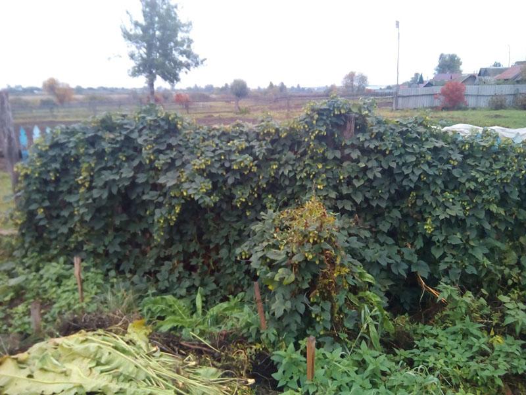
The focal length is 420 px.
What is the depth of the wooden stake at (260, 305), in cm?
310.4
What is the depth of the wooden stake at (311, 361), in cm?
246.7
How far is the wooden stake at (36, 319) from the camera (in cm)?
334.6
